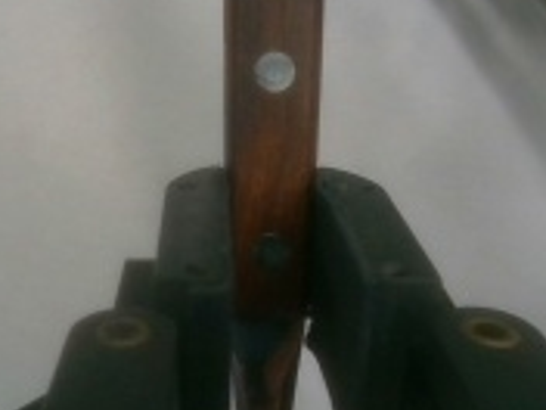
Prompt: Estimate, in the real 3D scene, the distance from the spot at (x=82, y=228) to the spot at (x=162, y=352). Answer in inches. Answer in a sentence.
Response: The distance from the spot at (x=82, y=228) to the spot at (x=162, y=352) is 4.4 in.

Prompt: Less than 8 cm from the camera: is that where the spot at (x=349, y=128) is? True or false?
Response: False.

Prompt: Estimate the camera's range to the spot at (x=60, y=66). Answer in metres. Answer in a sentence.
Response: Along the camera's viewing axis, the spot at (x=60, y=66) is 0.177 m out.

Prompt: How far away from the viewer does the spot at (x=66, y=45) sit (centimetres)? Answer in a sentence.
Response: The camera is separated from the spot at (x=66, y=45) by 17.8 cm.

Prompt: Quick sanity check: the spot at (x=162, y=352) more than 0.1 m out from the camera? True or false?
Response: False.

